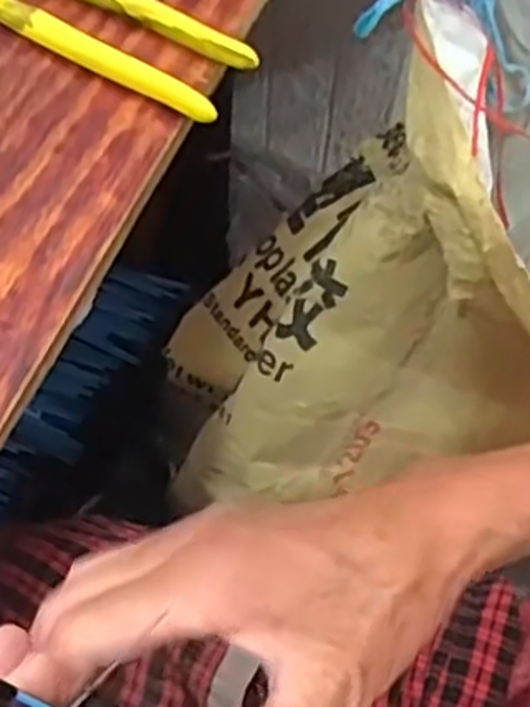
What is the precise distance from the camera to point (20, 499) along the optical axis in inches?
37.56

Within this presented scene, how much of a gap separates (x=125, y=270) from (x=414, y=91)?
0.534 metres

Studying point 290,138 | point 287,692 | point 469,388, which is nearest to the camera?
point 287,692

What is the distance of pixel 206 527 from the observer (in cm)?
29.2

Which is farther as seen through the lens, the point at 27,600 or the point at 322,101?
the point at 322,101

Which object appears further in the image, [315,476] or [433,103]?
[315,476]

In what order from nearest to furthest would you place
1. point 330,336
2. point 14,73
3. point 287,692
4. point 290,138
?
point 287,692 → point 14,73 → point 330,336 → point 290,138

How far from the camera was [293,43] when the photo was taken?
1.096m

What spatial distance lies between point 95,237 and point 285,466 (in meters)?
0.499

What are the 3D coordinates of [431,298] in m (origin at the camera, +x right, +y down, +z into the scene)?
(0.131, -0.043, 0.748)

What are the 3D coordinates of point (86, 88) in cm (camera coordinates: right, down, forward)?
(-8.6, -12.7, 45.1)

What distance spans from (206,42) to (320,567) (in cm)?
27.7

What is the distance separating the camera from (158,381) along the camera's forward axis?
1.026m

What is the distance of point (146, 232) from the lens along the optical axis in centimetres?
111.1

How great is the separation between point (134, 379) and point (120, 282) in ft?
0.358

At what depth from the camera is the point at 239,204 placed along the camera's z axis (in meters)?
1.220

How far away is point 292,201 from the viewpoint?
123.9 centimetres

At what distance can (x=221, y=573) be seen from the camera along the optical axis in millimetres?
276

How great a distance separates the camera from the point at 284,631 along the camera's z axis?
0.272 meters

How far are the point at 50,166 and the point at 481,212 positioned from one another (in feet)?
0.788

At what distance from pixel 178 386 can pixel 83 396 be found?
103mm

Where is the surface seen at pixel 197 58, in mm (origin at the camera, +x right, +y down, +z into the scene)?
(-33, -142, 457)
